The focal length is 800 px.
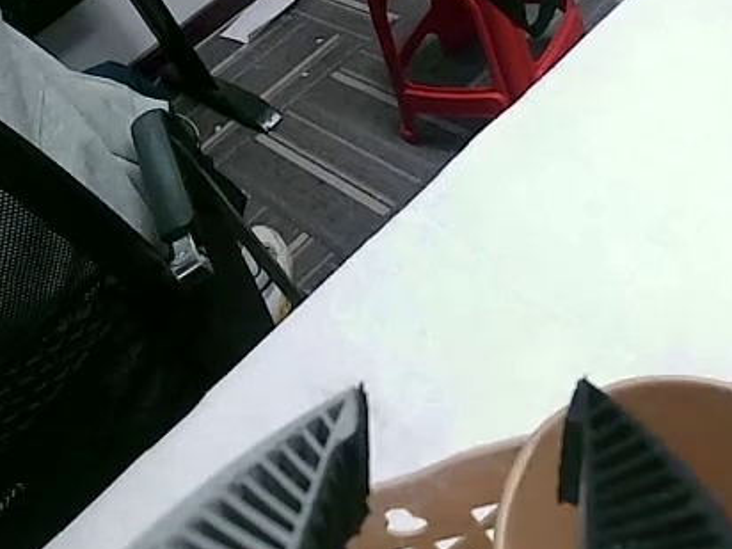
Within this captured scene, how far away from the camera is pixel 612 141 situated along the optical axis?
44.5cm

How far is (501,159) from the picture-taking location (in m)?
0.469

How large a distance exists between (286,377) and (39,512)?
462mm

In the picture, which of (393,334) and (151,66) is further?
(151,66)

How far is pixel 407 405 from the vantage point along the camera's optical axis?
1.304 feet

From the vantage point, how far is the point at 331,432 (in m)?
0.119

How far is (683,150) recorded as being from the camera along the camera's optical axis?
1.390ft

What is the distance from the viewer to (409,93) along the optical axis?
1417 millimetres

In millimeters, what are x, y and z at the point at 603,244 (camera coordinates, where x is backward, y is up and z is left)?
(-408, 16, -122)

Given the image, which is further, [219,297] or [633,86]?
[219,297]

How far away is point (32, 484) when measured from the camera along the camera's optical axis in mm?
754

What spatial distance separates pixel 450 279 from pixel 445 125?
1.096 m

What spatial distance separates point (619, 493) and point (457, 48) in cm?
152.7

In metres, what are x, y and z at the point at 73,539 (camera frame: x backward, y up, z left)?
(-0.427, -0.136, 0.150)

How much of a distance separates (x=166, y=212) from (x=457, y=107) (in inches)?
29.38

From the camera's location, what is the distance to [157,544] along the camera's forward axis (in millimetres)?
96

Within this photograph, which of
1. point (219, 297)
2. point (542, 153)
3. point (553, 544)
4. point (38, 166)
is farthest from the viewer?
point (219, 297)

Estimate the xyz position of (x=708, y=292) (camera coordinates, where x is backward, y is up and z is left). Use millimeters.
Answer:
(-371, -8, -161)

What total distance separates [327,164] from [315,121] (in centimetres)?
14.0

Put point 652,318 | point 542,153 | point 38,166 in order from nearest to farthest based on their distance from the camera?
point 652,318 → point 542,153 → point 38,166

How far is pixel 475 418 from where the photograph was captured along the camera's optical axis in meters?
0.379

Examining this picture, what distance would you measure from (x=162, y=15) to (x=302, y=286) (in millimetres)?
671

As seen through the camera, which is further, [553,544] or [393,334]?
[393,334]
